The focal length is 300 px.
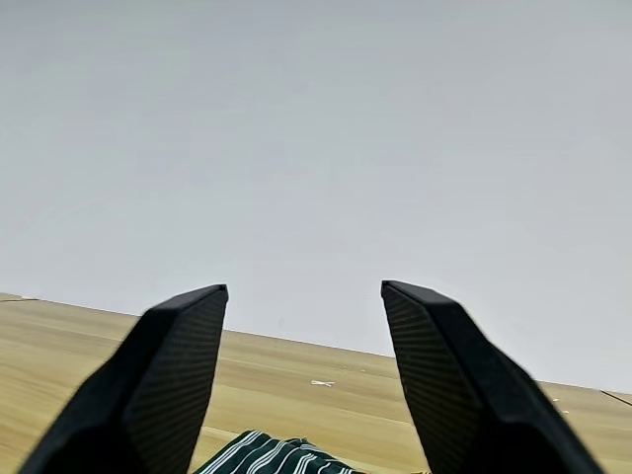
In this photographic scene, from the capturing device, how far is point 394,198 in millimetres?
514

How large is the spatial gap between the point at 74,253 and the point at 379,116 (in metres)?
0.709

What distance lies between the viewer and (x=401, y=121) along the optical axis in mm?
496

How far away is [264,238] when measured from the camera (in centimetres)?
57.6

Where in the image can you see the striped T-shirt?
[271, 458]

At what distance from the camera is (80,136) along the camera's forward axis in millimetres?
629

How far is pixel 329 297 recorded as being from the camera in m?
0.564

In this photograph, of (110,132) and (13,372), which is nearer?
(13,372)

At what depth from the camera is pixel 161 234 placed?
621 millimetres

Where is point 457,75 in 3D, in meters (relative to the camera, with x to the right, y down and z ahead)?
(0.222, -0.280, 0.473)

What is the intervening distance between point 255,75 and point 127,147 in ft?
0.989

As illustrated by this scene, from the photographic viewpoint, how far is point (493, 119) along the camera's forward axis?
471mm

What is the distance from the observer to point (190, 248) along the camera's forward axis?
24.08 inches

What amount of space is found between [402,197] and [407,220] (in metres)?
0.041

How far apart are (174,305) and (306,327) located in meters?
0.527

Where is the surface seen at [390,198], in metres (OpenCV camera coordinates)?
(0.127, -0.093, 0.515)
